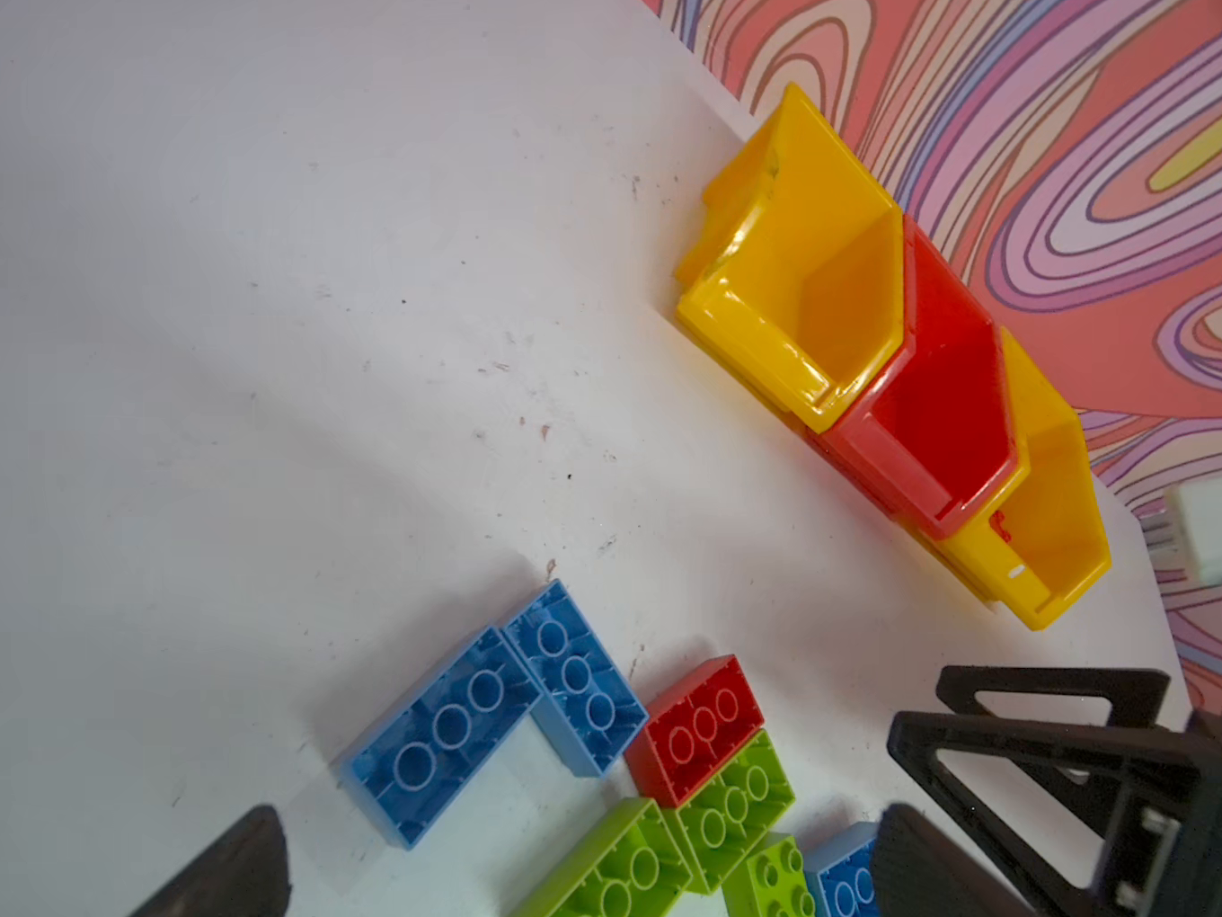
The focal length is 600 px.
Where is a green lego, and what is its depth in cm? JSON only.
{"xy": [588, 916], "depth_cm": 20.1}
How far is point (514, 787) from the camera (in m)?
0.226
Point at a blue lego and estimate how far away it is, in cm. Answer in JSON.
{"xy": [840, 882], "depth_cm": 27.5}
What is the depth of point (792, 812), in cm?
29.8
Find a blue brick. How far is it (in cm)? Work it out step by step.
Pixel: (588, 714)
Opposite edges: (521, 611), (617, 756)
Apparent size = √((617 - 521)² + (756 - 611)²) = 174 px
Actual size ≈ 6.4 cm
Distance from the camera = focal length × actual size / apparent size = 600 × 6.4 / 174 = 22.1 cm
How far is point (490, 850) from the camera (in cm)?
21.4
